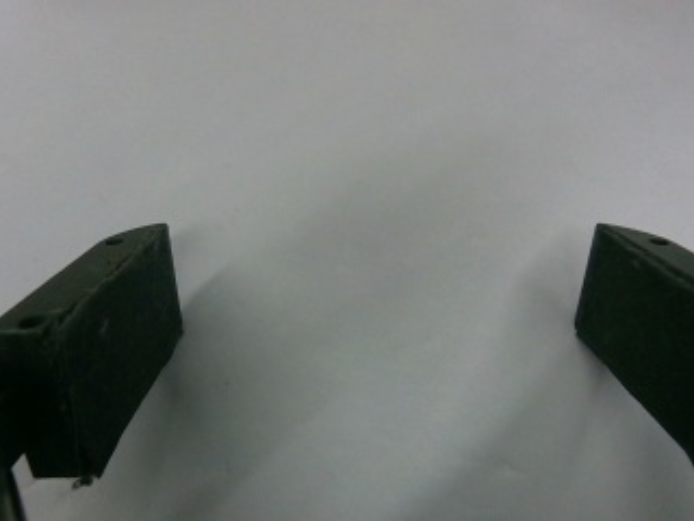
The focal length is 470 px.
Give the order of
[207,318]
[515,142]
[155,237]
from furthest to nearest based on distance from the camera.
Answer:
[515,142] → [207,318] → [155,237]

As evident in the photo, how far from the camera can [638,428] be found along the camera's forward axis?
9.0cm

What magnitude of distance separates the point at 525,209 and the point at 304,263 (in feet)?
0.173

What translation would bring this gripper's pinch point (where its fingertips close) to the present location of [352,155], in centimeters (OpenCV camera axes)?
(-0.9, -3.2, 0.2)

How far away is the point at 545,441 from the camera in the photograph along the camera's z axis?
88 millimetres

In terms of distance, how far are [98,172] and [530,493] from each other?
0.375ft

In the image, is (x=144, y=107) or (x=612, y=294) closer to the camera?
(x=612, y=294)

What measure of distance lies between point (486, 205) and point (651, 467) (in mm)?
61

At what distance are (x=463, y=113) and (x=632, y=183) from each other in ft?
0.145

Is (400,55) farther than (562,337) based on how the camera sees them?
Yes

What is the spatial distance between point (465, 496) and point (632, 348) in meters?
0.039

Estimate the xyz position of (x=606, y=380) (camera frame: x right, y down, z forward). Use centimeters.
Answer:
(5.2, 2.4, 9.3)

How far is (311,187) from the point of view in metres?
0.110

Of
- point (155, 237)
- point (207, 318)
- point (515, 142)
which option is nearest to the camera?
point (155, 237)

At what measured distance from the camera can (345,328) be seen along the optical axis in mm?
97

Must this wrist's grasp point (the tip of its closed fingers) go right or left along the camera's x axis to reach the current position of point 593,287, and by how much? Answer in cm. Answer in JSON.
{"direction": "right", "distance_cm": 3.3}

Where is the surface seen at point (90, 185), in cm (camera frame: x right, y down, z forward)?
(-6.0, -1.8, 10.9)

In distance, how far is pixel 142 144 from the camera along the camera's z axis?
114 millimetres

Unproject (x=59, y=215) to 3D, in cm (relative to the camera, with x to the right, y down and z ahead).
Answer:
(-6.5, -1.0, 10.5)

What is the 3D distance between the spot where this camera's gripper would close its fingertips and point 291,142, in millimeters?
43

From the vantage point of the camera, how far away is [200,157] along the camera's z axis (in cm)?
11.3

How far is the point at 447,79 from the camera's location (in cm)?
12.5

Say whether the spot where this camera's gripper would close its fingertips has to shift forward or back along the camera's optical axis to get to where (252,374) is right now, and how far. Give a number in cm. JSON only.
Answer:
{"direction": "back", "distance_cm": 2.0}

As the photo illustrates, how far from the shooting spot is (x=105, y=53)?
126mm

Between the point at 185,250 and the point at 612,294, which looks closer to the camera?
the point at 612,294

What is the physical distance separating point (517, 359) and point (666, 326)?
32 millimetres

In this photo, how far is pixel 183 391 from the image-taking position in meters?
0.090
